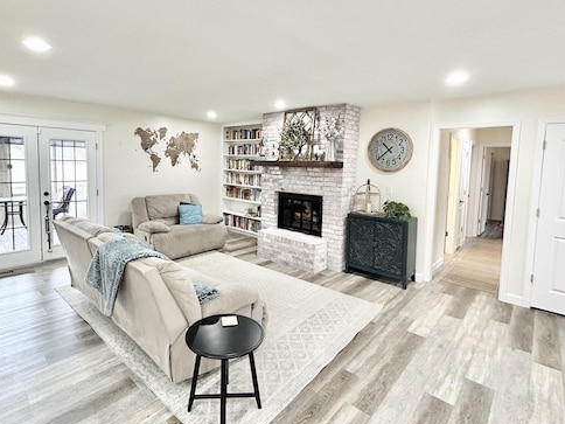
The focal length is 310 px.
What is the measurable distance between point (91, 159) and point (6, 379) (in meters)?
3.46

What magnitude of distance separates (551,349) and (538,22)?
8.81 ft

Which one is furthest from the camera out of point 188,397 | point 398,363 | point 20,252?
point 20,252

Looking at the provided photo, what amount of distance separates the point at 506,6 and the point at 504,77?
1646 mm

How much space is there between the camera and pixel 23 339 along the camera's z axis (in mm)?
2646

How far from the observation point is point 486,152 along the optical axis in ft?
24.5

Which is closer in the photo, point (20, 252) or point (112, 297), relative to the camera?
point (112, 297)

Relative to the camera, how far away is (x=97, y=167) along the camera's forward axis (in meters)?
4.85

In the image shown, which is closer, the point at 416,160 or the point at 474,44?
the point at 474,44

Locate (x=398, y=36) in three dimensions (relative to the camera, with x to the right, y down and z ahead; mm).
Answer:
(776, -1188, 2104)

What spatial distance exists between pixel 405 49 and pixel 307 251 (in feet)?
9.75

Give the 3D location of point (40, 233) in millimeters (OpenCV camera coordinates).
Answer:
(-3582, 304, 4407)

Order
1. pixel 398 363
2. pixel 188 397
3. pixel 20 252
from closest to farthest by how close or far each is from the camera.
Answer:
pixel 188 397, pixel 398 363, pixel 20 252

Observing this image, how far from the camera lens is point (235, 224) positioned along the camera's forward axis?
272 inches

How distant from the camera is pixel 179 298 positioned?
215 centimetres

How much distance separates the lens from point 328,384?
2.39 meters

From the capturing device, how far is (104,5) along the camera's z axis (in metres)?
1.63

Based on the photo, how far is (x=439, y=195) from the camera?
183 inches

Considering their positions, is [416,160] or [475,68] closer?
[475,68]

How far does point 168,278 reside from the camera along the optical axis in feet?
6.93

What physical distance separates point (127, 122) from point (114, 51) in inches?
119

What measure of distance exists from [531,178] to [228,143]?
5104mm

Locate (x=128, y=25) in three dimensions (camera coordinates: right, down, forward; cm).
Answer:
(-100, -122, 188)
